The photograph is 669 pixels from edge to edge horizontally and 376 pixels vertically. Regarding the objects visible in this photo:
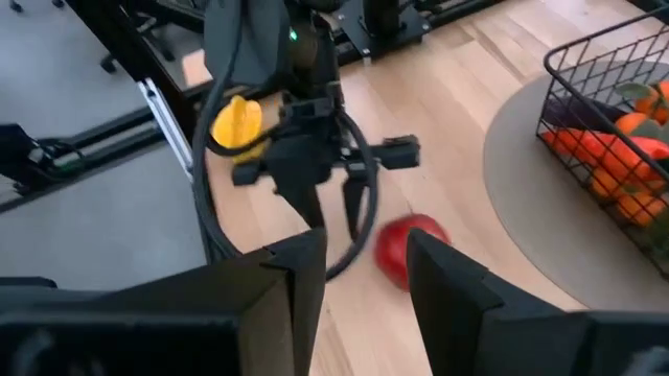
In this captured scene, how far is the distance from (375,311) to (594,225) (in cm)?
26.3

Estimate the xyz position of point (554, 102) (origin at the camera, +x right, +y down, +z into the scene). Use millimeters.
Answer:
(256, -99, 390)

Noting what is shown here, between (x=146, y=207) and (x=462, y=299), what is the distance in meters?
0.526

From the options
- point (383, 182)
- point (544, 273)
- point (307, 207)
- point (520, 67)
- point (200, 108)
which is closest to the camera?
point (307, 207)

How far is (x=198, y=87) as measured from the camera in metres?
0.582

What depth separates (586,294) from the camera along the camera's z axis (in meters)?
0.343

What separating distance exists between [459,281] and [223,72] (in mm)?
221

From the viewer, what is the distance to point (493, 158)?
43.7cm

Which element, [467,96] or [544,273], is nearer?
[544,273]

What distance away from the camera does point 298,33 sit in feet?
0.808

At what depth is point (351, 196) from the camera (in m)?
0.317

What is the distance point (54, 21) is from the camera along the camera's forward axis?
7.131 ft

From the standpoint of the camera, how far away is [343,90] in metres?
0.540

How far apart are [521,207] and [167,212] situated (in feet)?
1.537

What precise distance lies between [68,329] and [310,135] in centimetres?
25.8

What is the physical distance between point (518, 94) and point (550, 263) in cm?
24.7

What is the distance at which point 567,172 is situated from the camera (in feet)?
1.349

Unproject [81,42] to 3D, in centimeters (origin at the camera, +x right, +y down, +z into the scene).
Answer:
(-148.8, -85.8, 198.1)

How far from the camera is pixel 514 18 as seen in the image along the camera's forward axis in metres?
0.560

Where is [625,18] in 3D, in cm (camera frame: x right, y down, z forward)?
(45.1, -26.2, 52.0)

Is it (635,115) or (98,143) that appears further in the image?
(98,143)

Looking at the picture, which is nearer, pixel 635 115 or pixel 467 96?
pixel 635 115

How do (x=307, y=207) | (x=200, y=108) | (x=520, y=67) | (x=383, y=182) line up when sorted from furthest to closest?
(x=200, y=108)
(x=520, y=67)
(x=383, y=182)
(x=307, y=207)
